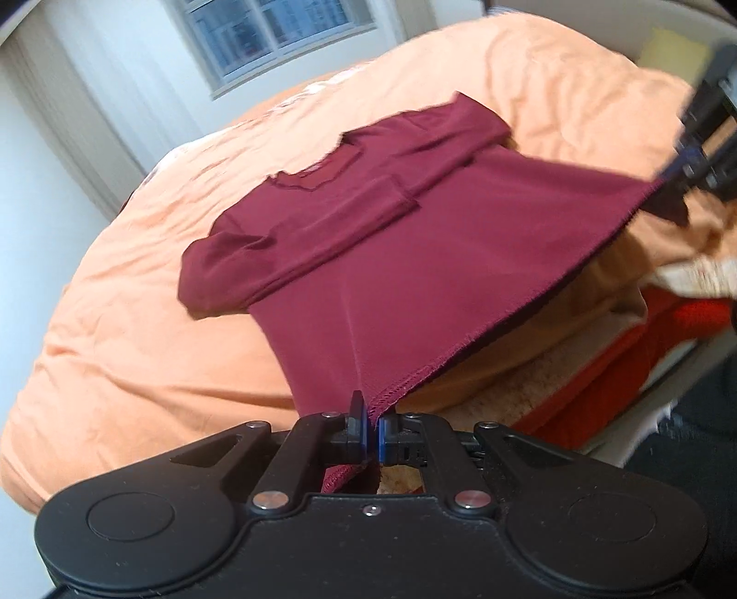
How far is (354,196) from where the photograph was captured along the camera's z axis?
0.397m

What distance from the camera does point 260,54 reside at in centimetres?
246.0

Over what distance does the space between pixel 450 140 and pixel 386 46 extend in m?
2.725

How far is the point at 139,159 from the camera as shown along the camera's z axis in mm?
2122

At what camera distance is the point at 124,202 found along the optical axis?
2235mm

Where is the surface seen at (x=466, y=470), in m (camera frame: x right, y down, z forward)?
(0.021, 0.034, 0.071)

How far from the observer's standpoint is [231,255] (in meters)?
0.389

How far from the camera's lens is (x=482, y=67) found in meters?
0.569

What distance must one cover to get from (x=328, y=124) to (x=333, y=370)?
0.583m

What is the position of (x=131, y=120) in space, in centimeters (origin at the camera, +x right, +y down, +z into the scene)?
(-190.9, -156.4, 187.0)

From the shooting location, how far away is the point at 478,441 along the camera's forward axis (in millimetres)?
92

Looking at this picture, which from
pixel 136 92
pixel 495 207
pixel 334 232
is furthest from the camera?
pixel 136 92

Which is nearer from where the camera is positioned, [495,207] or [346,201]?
[495,207]

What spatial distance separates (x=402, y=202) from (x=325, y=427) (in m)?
0.321

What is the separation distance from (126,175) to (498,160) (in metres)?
2.969

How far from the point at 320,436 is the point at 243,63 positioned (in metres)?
3.637

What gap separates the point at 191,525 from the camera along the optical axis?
48 millimetres

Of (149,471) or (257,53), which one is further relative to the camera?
(257,53)

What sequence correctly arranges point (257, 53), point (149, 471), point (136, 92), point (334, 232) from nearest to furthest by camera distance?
1. point (149, 471)
2. point (334, 232)
3. point (136, 92)
4. point (257, 53)

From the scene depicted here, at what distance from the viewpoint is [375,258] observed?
342mm

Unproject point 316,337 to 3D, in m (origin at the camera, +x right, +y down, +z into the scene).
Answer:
(-0.051, 0.016, 0.303)

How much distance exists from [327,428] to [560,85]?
673mm
